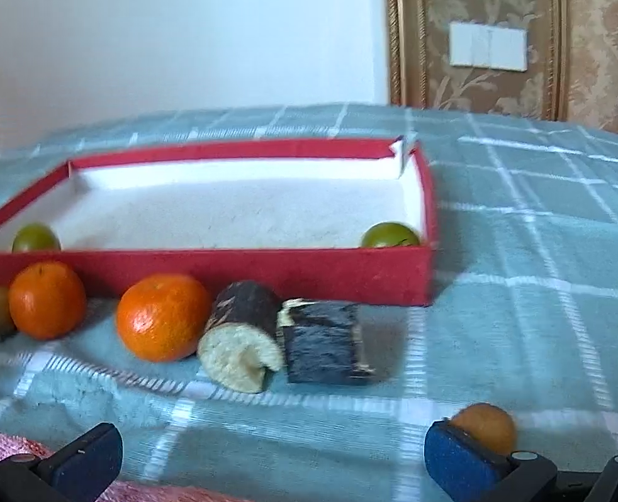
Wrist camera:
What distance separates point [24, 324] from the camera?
8.3 in
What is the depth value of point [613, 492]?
2.6 in
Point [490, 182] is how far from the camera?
15.6 in
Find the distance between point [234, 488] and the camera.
5.6 in
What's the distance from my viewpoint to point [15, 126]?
35.2 in
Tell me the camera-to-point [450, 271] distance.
10.5 in
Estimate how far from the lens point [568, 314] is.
8.9 in
